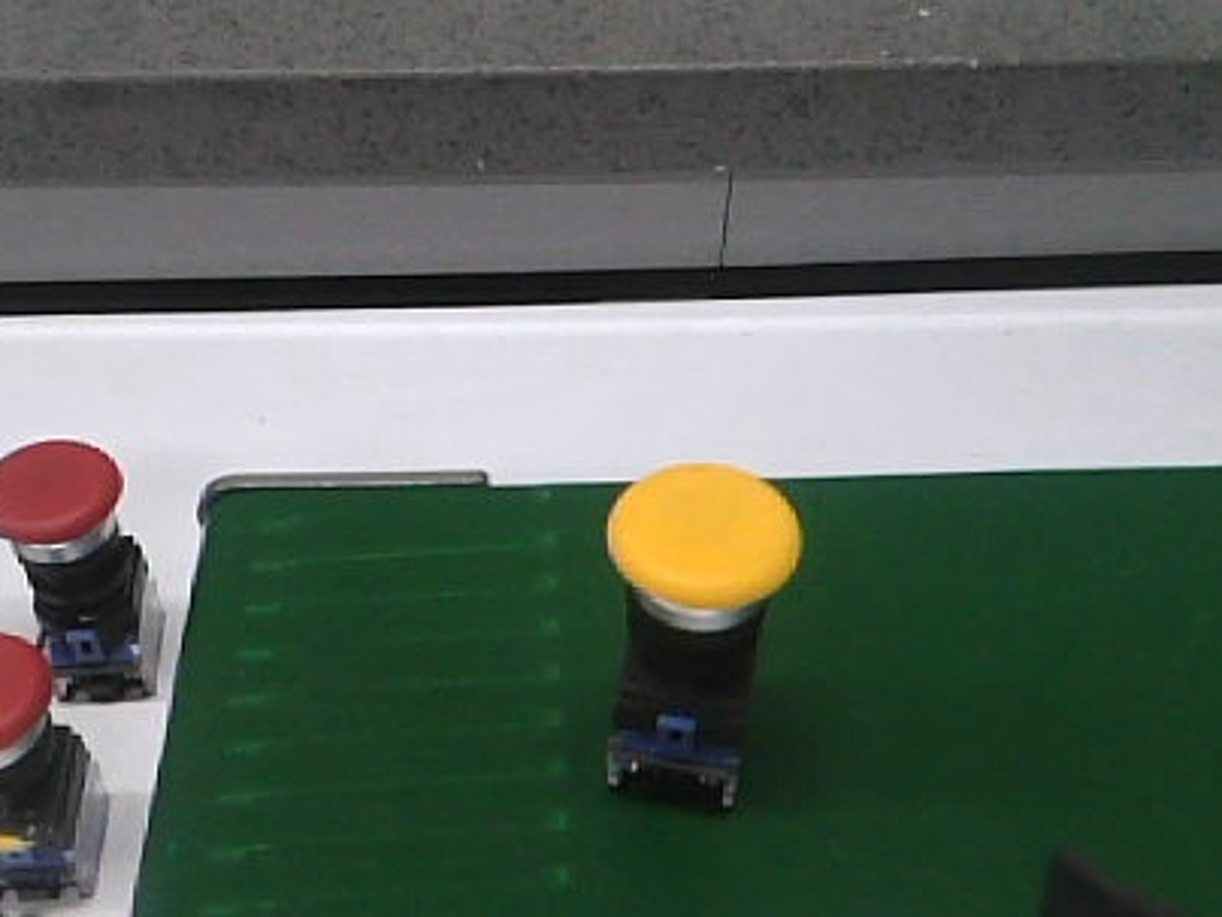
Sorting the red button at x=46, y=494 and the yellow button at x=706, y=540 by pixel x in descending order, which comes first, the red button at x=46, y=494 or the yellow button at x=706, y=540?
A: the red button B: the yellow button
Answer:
B
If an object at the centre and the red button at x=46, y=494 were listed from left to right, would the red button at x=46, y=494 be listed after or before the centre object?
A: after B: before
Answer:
B
